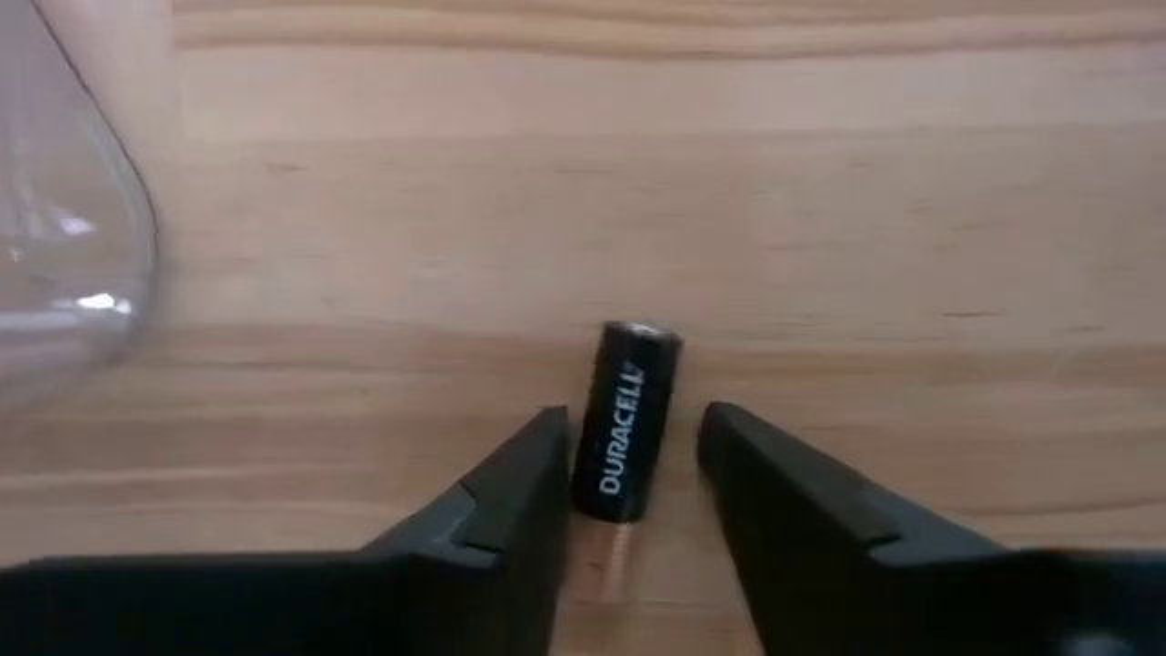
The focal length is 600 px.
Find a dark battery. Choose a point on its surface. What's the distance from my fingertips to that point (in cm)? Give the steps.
Where the fingertips would meet: pixel (646, 432), depth ≈ 10.9 cm
Dark battery: pixel (622, 423), depth ≈ 9.8 cm
Forward = object depth − fingertip depth = 9.8 − 10.9 = -1.1 cm
Right of the fingertips ≈ -0.5 cm
Down from the fingertips ≈ -0.3 cm
Total distance = √(forward² + right² + down²) = √((-1.1)² + (-0.5)² + (-0.3)²) = 1.2 cm
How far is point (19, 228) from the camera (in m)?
0.109
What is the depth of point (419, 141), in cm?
10.3
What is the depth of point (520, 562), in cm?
6.4
